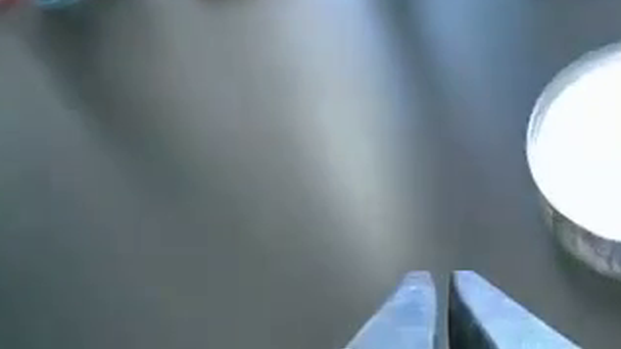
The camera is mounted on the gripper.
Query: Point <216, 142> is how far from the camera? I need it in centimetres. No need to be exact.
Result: About 35 cm.
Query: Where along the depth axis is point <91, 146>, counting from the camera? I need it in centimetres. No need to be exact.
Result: About 39 cm.
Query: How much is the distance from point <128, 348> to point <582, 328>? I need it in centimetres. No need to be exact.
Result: About 19 cm.
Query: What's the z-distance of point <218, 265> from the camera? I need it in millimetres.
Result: About 297 mm.
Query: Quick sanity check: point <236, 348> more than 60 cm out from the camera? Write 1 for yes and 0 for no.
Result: 0
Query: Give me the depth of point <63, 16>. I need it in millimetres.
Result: About 506 mm.
